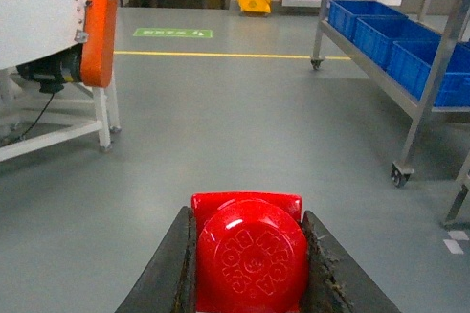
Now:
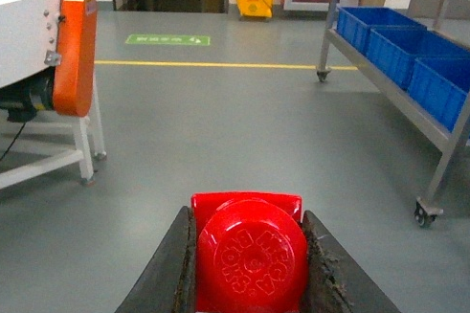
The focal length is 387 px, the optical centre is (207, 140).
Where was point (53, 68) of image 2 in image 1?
[81, 45]
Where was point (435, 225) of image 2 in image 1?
[408, 185]
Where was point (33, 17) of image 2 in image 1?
[66, 1]
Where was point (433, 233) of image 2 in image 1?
[406, 191]
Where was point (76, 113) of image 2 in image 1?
[100, 83]
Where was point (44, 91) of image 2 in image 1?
[73, 64]
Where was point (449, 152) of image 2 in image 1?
[418, 118]
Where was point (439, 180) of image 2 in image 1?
[411, 143]
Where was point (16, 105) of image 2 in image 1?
[48, 77]
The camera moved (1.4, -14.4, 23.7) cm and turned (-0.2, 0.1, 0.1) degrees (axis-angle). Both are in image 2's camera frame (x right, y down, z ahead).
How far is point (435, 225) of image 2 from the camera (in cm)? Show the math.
In image 1: (408, 185)
Lens distortion: small
Without the rotation = (408, 185) rotated by (0.2, -0.1, -0.1) degrees = (407, 183)
Shift in y = 183 - 225 = -42 px
Pixels from centre = 183 - 140 = 43 px
Depth = (focal length * move down - pixels from centre * move ahead) / shift = (387 * (-14.4) - 43 * 23.7) / (-42) = (-5572.8 - 1019.1) / (-42) = -6591.9 / (-42) = 156.9 cm
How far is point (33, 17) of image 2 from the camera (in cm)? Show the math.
In image 1: (66, 1)
Lens distortion: small
Without the rotation = (66, 1) rotated by (0.2, -0.1, -0.1) degrees = (65, 0)
Shift in x = 65 - 33 = 32 px
Pixels from centre = 65 - 207 = -142 px
Depth = (focal length * move right - pixels from centre * move ahead) / shift = (387 * 1.4 - (-142) * 23.7) / 32 = (541.8 - (-3365.4)) / 32 = 3907.2 / 32 = 122.1 cm
